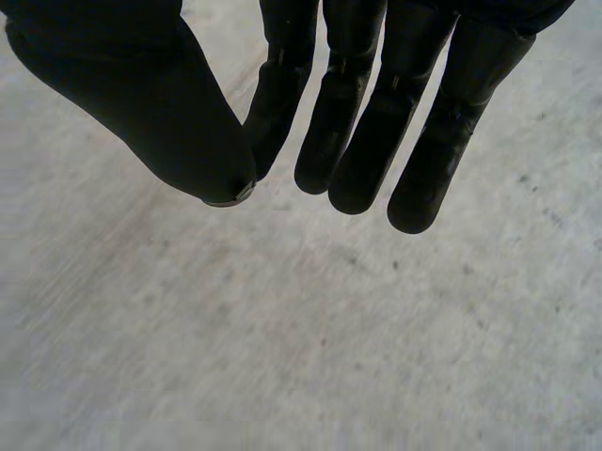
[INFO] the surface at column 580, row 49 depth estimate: 68 centimetres
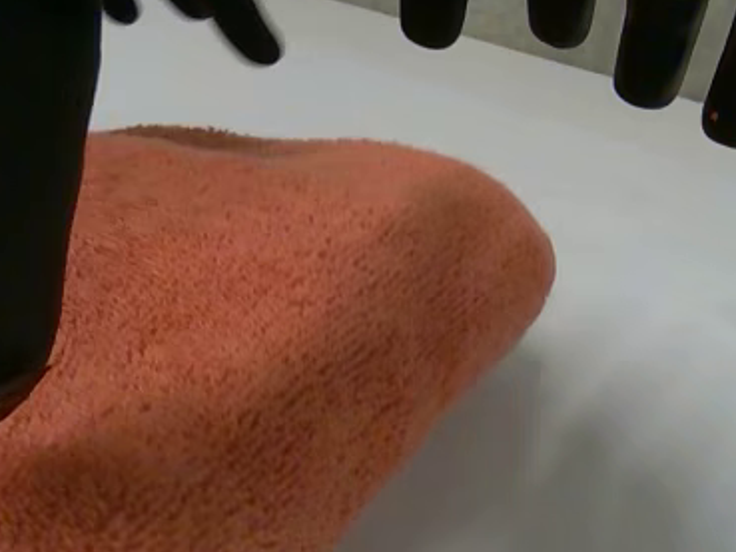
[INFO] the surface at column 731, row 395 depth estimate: 26 centimetres
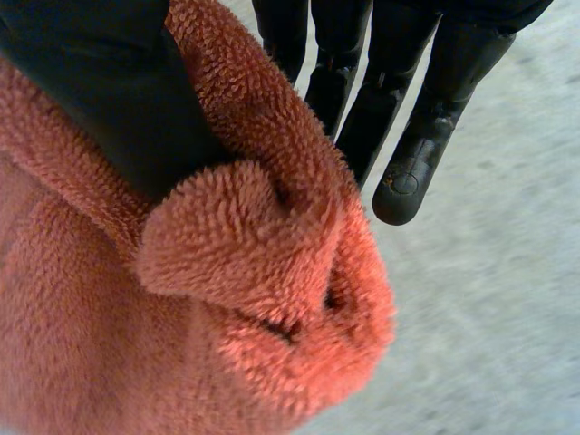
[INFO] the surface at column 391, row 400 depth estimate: 45 centimetres
